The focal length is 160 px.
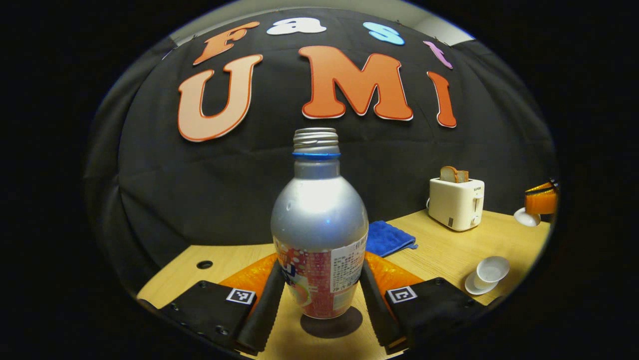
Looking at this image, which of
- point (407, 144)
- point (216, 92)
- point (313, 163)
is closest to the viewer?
point (313, 163)

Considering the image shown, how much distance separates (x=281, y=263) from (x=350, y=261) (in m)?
0.048

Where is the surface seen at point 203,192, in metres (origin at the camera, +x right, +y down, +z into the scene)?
(-0.260, 0.026, 0.292)

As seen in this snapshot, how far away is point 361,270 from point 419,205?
0.461m

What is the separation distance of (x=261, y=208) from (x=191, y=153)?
0.717ft

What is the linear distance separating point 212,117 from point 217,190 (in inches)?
7.13

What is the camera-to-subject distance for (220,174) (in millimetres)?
293

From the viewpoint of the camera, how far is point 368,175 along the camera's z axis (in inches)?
14.30

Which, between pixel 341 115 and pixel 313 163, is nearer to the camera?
pixel 313 163

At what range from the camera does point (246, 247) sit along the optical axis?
344 millimetres

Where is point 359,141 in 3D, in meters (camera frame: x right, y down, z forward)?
(0.088, -0.103, 0.334)

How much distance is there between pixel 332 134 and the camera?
0.296ft

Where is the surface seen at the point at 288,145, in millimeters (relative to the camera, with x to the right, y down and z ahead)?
(-61, -83, 306)

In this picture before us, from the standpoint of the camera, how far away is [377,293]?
0.068m

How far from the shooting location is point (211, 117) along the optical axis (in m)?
0.257

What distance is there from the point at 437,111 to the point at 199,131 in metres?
0.708

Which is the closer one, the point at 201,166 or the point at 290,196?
the point at 290,196

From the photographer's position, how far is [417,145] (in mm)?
390

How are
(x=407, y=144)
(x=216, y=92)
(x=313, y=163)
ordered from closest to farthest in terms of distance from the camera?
(x=313, y=163) < (x=216, y=92) < (x=407, y=144)

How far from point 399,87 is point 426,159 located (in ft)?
0.865

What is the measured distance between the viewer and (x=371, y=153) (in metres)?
0.351

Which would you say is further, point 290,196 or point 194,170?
point 194,170

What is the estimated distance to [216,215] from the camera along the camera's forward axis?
31.0 cm
